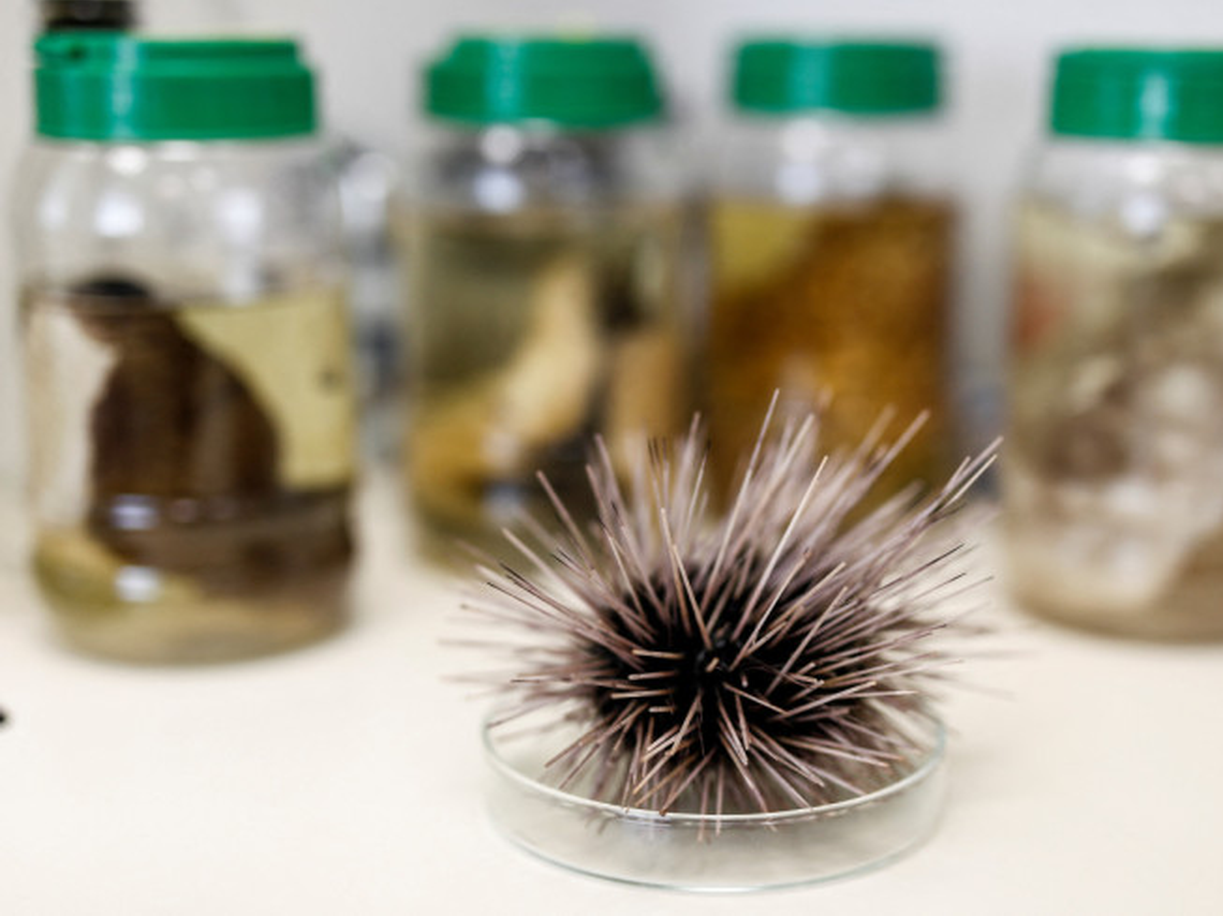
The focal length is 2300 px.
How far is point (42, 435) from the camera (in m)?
0.646
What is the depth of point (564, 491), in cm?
72.8
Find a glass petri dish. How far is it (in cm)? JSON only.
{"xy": [705, 834], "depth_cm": 53.5}
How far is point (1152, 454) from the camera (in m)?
0.671
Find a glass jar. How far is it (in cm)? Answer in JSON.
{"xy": [184, 349], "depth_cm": 63.1}
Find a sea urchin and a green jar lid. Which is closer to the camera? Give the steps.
Sea urchin: at (735, 626), depth ≈ 55.1 cm
Green jar lid: at (169, 90), depth ≈ 61.4 cm
Depths: 55.1 < 61.4
Closer: sea urchin
